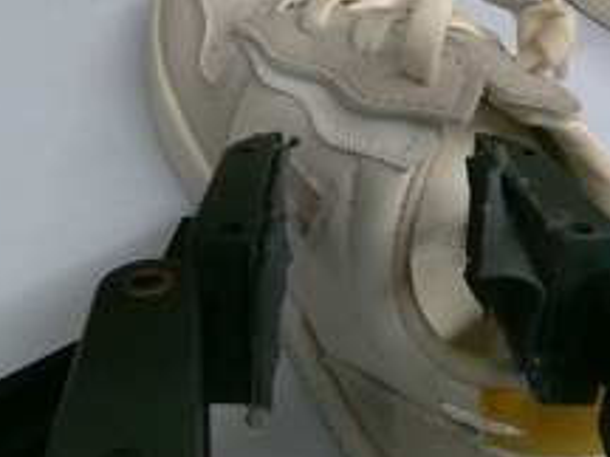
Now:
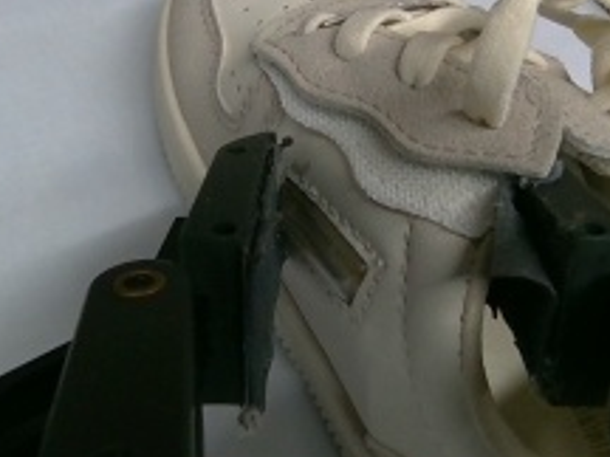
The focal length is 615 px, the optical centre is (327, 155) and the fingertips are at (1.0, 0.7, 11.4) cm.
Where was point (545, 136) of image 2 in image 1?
[469, 90]
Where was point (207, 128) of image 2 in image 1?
[193, 97]
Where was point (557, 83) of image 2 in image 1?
[488, 49]
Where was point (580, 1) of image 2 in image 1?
out of view
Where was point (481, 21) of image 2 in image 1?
out of view
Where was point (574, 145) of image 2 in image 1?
[498, 95]
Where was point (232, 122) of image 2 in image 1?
[214, 89]
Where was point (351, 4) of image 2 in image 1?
out of view
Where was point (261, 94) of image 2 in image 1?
[238, 64]
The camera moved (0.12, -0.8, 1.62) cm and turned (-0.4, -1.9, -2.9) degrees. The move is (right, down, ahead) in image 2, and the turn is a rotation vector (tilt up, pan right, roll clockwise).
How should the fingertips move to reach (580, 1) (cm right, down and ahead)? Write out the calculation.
Same point in image 1: out of view, so can't triangulate
Estimated depth ≈ 8.8 cm
Right of the camera = (x - centre x) * depth / focal length = (580 - 327) * 8.8 / 615 = 3.6 cm
Down from the camera = (y - centre y) * depth / focal length = (1 - 155) * 8.8 / 615 = -2.2 cm
Offset = (right, down, depth) - fingertips = (3.6, -2.2, 8.8) - (1.0, 0.7, 11.4) = (2.6, -2.9, -2.6) cm
Would closing now pinch that exact spot? no
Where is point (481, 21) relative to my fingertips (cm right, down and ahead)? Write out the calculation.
Same point in image 1: out of view, so can't triangulate
Estimated depth ≈ 9.4 cm
Right of the camera = (x - centre x) * depth / focal length = (481 - 327) * 9.4 / 615 = 2.4 cm
Down from the camera = (y - centre y) * depth / focal length = (21 - 155) * 9.4 / 615 = -2.0 cm
Offset = (right, down, depth) - fingertips = (2.4, -2.0, 9.4) - (1.0, 0.7, 11.4) = (1.4, -2.7, -2.0) cm
Would closing now pinch that exact spot? no
